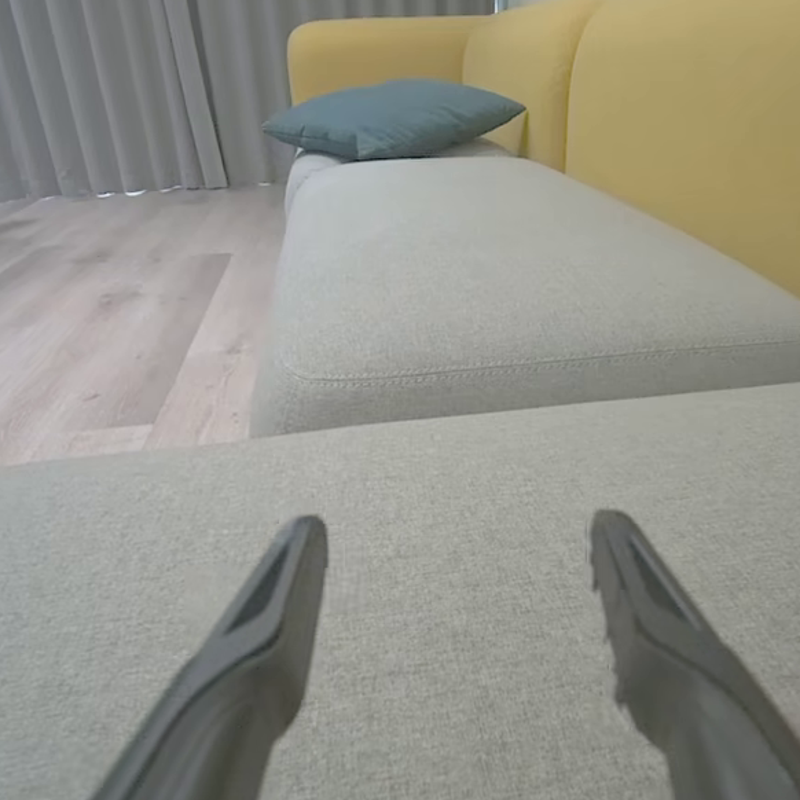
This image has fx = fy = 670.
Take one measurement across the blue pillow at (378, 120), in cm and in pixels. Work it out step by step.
Physical size: about 66.7 cm
Opposite edges: (262, 127), (523, 112)
Size in the image = sqrt((523 - 262)^2 + (127 - 112)^2) = 261 px
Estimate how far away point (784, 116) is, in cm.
74.8
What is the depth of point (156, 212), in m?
2.873
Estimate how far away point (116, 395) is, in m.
1.314
